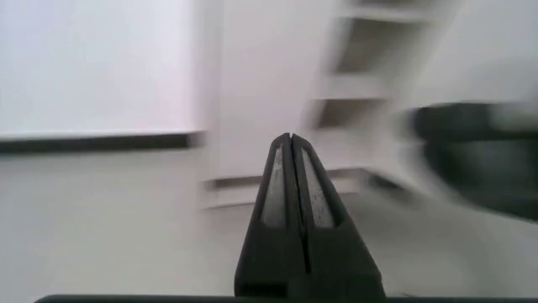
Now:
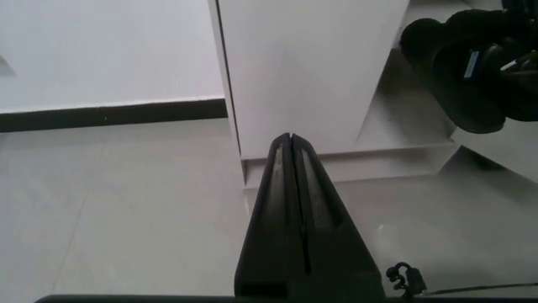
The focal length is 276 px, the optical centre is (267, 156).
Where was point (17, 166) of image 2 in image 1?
out of view
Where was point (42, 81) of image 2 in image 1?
out of view
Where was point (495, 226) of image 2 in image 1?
[387, 217]
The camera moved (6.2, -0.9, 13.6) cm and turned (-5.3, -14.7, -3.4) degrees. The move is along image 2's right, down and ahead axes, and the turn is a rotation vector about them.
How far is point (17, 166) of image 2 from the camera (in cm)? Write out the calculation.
Match in image 1: out of view, so can't triangulate
Estimated depth ≈ 61.5 cm
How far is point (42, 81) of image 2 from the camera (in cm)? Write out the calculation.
Match in image 1: out of view, so can't triangulate
Estimated depth ≈ 57.6 cm
